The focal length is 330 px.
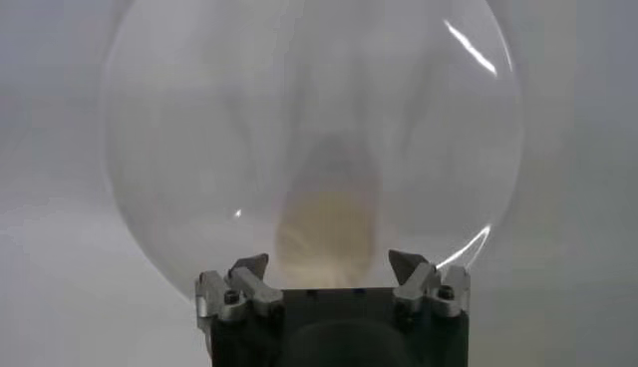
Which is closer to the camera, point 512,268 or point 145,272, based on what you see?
point 145,272

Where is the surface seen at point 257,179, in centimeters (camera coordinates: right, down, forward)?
(-5.1, -0.8, 26.6)

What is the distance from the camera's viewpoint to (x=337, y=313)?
0.148 metres

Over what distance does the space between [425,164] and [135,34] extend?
0.792 feet

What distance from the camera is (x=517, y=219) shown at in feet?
0.983

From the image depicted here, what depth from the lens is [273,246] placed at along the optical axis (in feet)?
0.894

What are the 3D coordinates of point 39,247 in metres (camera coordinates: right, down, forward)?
(-0.222, 0.046, 0.255)

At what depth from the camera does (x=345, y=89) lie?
10.52 inches

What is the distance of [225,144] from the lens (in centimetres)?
25.9

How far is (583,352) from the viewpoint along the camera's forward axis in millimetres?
323

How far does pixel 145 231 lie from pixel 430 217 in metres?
0.228

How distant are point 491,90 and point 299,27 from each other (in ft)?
0.532

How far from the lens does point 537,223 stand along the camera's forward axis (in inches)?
11.90

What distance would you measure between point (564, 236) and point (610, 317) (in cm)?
10.0

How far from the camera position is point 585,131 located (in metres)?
0.296

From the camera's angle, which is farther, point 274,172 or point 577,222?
point 577,222

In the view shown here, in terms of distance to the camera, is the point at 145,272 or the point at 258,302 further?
the point at 145,272

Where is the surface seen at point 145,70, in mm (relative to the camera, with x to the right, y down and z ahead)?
(-127, -86, 235)

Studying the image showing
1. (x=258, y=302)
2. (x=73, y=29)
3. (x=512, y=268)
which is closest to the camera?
(x=258, y=302)

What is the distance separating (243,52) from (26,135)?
0.176 meters

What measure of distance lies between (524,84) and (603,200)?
0.136 m

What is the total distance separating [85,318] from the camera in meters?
0.264

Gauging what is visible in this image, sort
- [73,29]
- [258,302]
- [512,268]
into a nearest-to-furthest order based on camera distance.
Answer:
[258,302] < [73,29] < [512,268]
